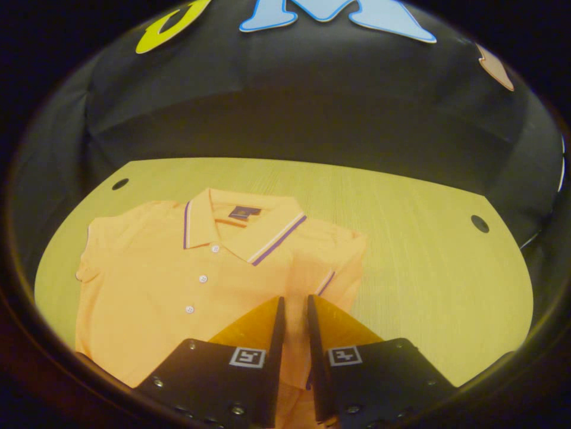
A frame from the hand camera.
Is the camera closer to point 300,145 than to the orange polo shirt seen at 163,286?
no

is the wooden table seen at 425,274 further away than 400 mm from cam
no

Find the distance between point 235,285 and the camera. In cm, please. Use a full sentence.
The estimated depth of point 235,285 from the camera is 17.8 cm.

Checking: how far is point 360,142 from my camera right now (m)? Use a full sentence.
The estimated depth of point 360,142 from the camera is 0.330 m.

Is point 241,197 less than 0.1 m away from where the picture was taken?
no

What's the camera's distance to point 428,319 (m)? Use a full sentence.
Point 428,319 has a depth from the camera of 0.132 m.

